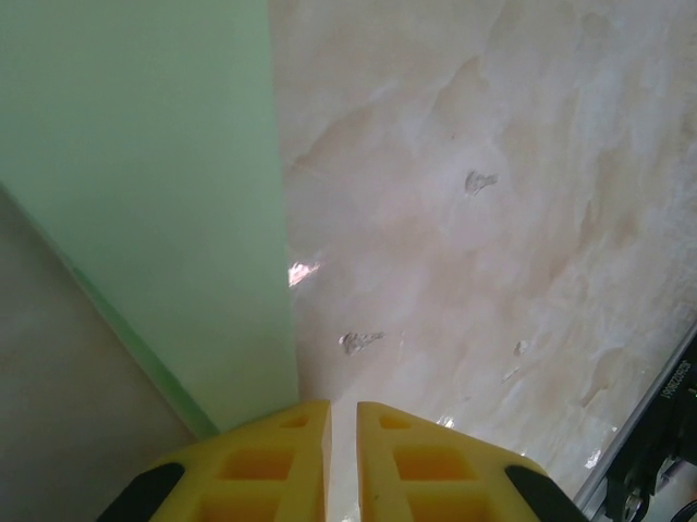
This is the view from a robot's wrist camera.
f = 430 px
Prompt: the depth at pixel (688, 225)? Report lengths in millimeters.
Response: 252 millimeters

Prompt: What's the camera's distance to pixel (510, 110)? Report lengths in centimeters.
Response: 11.6 centimeters

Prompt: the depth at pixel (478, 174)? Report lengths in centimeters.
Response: 11.4 centimeters

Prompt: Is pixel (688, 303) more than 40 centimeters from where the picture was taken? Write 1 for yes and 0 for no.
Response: 0

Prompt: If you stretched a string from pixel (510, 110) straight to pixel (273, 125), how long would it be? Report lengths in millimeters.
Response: 73 millimeters

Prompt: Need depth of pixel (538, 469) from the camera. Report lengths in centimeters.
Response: 6.2 centimeters

